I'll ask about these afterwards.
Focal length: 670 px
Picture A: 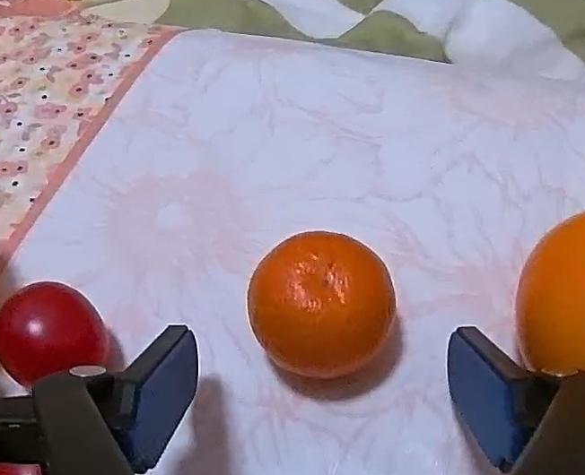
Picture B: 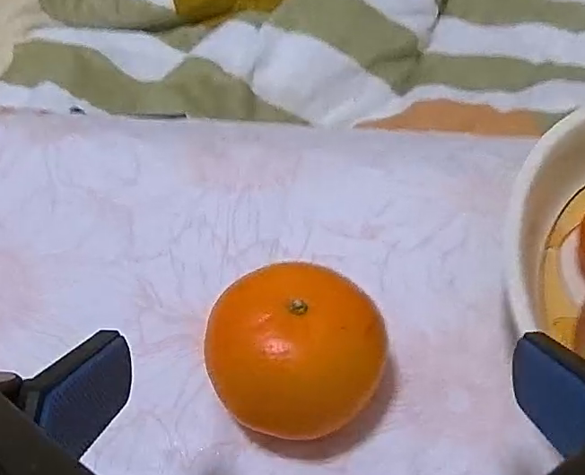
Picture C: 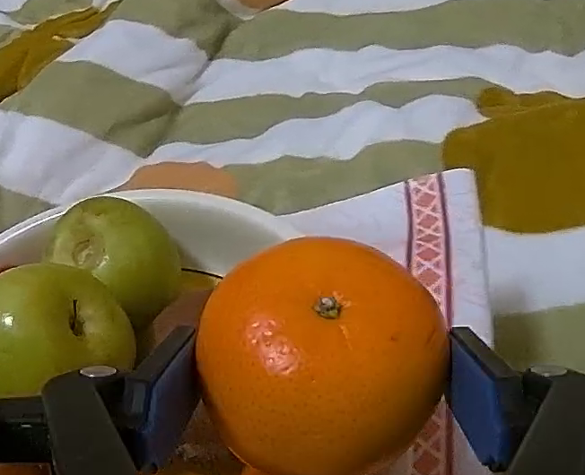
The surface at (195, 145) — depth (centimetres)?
58.1 cm.

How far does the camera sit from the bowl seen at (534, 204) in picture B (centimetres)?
24.0 cm.

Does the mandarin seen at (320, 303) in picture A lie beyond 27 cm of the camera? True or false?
False.

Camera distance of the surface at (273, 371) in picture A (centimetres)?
17.9 cm.

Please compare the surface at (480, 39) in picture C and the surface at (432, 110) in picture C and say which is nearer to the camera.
The surface at (432, 110) in picture C.

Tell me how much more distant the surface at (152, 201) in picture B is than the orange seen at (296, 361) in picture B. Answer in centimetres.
8.8 cm.

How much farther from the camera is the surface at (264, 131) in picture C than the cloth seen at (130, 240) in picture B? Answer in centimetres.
29.6 cm.

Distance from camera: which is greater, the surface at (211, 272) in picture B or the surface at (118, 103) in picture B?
The surface at (118, 103) in picture B.

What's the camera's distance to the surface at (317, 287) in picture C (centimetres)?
12.5 cm.

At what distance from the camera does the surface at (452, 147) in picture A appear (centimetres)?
22.0 cm.

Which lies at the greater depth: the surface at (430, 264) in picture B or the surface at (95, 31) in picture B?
The surface at (95, 31) in picture B.

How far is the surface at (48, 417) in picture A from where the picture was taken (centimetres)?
8.5 cm.

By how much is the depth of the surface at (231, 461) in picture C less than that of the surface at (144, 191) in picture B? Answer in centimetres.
9.6 cm.

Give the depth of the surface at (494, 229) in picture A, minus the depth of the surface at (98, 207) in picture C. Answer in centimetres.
-3.0 cm.

